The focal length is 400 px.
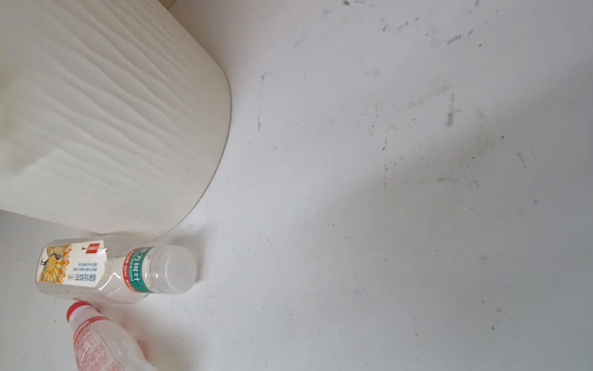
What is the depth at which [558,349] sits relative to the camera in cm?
20.6

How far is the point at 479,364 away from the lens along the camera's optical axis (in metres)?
0.221

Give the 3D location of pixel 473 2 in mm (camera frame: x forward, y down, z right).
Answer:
(307, -117, 121)

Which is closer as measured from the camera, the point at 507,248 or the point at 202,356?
the point at 507,248

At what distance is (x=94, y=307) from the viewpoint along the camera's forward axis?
0.417m

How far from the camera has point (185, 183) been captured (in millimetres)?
376

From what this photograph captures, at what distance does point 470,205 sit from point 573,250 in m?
0.057

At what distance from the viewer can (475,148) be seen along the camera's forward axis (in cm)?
26.7

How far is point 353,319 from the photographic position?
26.8cm

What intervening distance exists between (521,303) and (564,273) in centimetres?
2.5

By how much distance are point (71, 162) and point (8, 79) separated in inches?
2.74

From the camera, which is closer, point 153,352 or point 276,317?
point 276,317

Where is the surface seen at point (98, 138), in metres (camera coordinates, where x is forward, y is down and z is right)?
(0.300, -0.033, -0.153)

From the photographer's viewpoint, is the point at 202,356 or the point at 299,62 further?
the point at 299,62

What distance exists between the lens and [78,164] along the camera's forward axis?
299 millimetres

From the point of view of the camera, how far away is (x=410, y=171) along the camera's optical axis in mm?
286

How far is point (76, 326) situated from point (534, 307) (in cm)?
40.1

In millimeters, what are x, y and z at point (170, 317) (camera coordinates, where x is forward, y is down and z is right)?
(365, 120, -122)

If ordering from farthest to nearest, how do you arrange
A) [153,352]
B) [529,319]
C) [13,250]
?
1. [13,250]
2. [153,352]
3. [529,319]

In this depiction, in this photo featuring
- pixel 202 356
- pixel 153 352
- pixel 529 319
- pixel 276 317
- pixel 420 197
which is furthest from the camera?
pixel 153 352

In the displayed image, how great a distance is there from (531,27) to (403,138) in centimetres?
9.5

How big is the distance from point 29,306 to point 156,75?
0.421 meters

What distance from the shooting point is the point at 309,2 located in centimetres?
40.7
